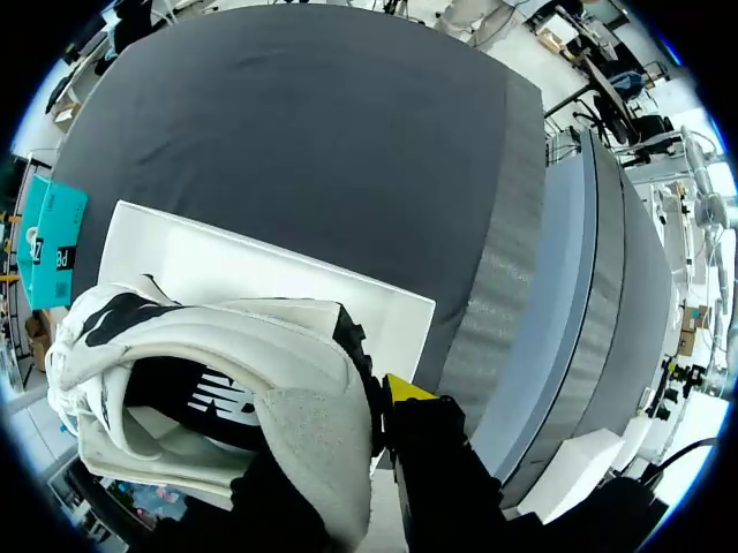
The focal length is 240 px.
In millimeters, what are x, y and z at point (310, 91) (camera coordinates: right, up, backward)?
(-97, 330, -317)

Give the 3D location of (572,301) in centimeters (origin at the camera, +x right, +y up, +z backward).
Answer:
(52.8, -4.8, -46.1)

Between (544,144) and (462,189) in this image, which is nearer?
(462,189)

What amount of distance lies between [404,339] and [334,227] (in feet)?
0.635

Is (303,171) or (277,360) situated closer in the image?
(277,360)

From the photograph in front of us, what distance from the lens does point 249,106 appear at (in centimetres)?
30.5

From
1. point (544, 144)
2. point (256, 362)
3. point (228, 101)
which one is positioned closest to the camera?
point (256, 362)

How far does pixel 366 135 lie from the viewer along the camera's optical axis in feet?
1.088

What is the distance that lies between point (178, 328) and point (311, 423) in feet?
0.186

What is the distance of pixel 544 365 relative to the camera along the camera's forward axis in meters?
0.478

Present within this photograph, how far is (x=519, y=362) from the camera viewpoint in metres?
0.446

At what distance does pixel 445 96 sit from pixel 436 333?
0.435m

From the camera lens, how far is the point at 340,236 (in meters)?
0.332

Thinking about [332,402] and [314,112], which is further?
[314,112]

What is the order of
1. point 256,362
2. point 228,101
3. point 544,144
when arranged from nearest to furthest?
point 256,362, point 228,101, point 544,144

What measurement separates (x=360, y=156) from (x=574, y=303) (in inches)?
23.84

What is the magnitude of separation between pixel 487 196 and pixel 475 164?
0.061 metres

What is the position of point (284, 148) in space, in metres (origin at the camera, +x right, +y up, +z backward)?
(-0.127, 0.206, -0.317)

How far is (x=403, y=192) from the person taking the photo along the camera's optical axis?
1.119 feet

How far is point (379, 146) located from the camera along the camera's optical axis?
33.5 cm

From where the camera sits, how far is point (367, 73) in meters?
0.327

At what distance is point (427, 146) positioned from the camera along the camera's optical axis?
0.344m

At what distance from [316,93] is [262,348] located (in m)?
0.428
